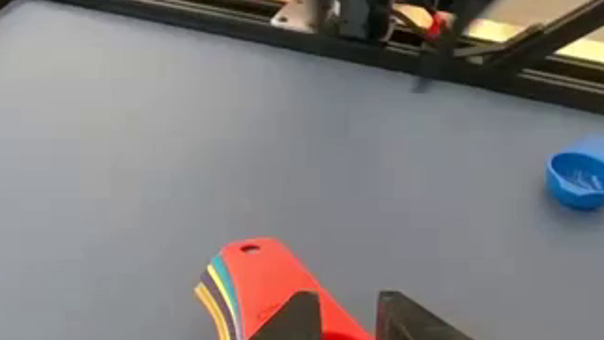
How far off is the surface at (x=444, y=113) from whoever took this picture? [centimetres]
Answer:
The surface at (x=444, y=113) sits about 53.7 cm away.
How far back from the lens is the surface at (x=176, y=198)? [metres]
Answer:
Roughly 0.411 m.
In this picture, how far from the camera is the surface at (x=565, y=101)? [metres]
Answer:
Somewhere near 0.565 m.
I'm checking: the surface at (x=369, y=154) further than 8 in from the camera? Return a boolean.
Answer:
true
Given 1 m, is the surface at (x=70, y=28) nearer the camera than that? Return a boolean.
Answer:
true
